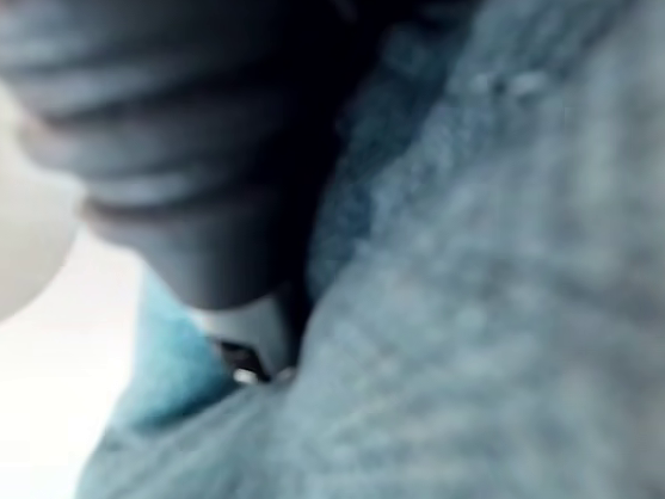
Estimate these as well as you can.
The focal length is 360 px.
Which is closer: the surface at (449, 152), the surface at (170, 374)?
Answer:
The surface at (449, 152) is closer to the camera.
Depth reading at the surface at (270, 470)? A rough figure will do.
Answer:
Maybe 7 cm.
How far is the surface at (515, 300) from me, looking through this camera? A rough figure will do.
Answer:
Around 4 cm.
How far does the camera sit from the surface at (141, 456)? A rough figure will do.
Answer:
Its depth is about 9 cm.
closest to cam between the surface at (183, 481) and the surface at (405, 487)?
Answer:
Going with the surface at (405, 487).
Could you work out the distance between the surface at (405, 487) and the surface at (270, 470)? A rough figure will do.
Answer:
That's roughly 3 cm.
